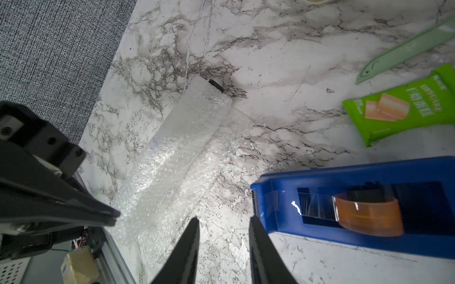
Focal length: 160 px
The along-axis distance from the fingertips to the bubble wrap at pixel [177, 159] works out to 16.2 cm.
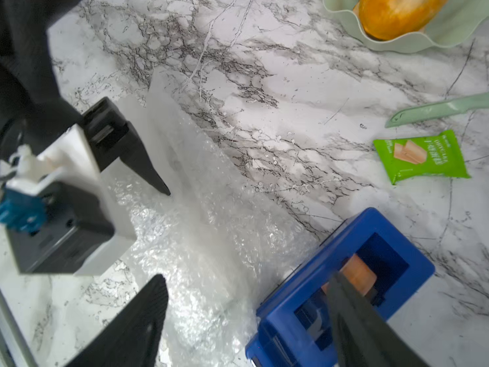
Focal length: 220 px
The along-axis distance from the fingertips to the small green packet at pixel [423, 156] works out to 16.1 cm.
